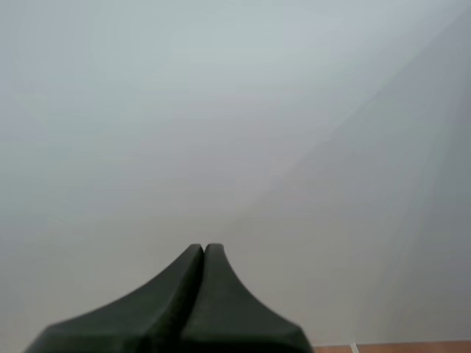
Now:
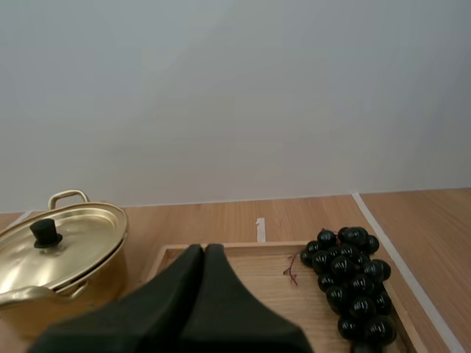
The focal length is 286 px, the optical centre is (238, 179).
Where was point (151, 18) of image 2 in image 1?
[196, 228]
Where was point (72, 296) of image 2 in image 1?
out of view
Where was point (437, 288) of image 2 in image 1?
out of view
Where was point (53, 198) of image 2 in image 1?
out of view
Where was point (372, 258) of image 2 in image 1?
out of view
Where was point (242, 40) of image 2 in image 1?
[260, 241]
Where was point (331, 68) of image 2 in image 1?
[325, 258]
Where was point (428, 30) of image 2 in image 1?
[391, 234]
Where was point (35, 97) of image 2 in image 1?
[106, 275]
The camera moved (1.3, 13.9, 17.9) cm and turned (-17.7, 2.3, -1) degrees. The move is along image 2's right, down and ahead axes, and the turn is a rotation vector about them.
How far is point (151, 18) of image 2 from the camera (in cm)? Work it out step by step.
Same point in image 1: (196, 228)
Lens distortion: small
Corrected for the turn = (196, 228) rotated by (17.7, -2.3, 1) degrees = (184, 138)
Parallax in y = 138 − 18 = 120 px
Pixels from centre = 138 − 179 = -41 px
Depth = (focal length × move down − pixels from centre × move ahead) ÷ parallax = (286 × 13.9 − (-41) × 17.9) ÷ 120 = (3975.4 − (-733.9)) ÷ 120 = 4709.3 ÷ 120 = 39.2 cm
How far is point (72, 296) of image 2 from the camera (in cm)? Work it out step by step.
Same point in image 1: out of view, so can't triangulate
Depth ≈ 26.8 cm
